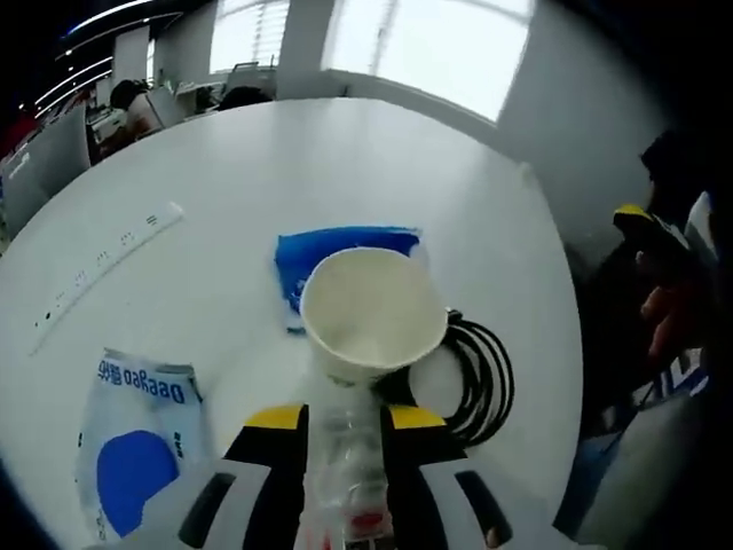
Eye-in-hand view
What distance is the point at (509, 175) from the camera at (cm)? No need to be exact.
59 centimeters.
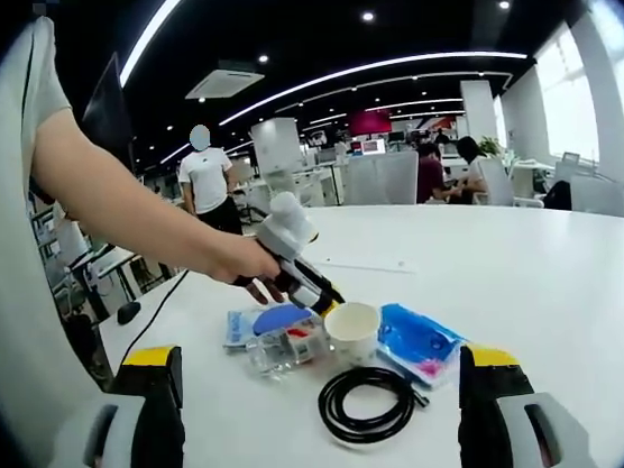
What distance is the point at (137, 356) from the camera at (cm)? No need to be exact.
7 centimeters.
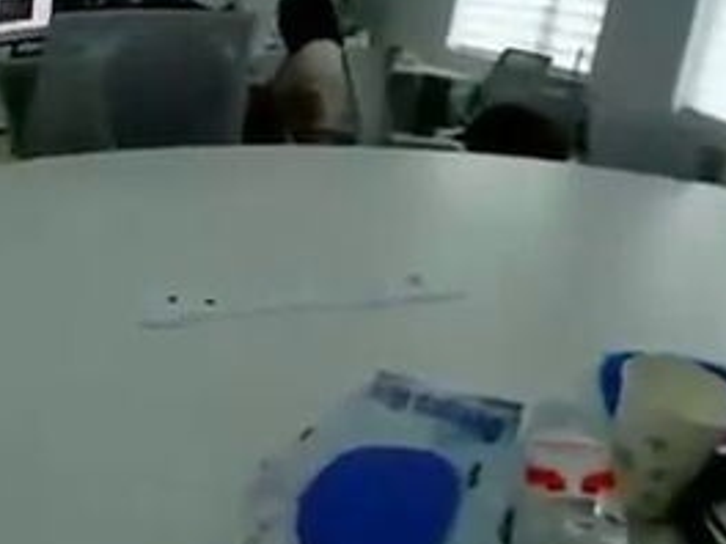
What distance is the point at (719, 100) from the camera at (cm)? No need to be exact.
227 centimeters.
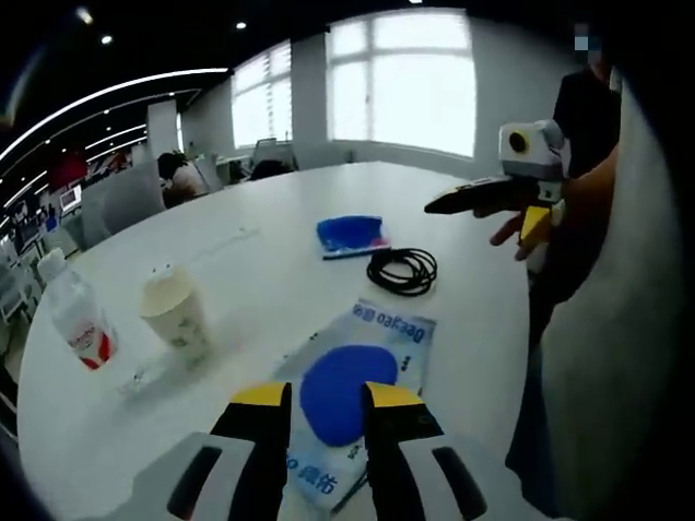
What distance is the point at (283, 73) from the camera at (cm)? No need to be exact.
257 centimeters.
